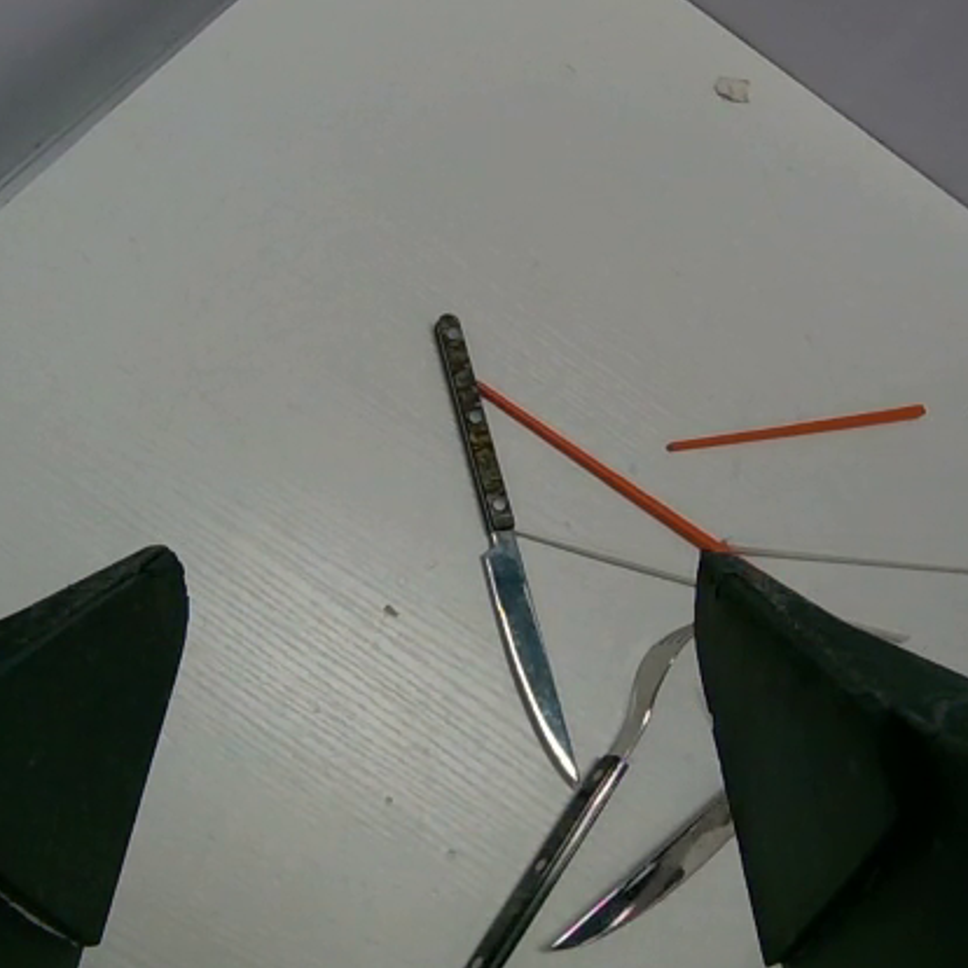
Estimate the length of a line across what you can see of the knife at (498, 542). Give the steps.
Real size ≈ 22.3 cm
Edges: (441, 318), (555, 767)
Size in the image = √((555 - 441)² + (767 - 318)²) = 463 px
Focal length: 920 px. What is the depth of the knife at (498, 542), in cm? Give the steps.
Depth = focal length × real size / size in the image = 920 × 22.3 / 463 = 44.3 cm
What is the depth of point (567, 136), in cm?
55.4
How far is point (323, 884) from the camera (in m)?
0.36
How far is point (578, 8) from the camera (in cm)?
60.4
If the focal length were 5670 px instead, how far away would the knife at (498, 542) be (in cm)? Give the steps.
Depth = focal length × real size / size in the image = 5670 × 22.3 / 463 = 273.1 cm
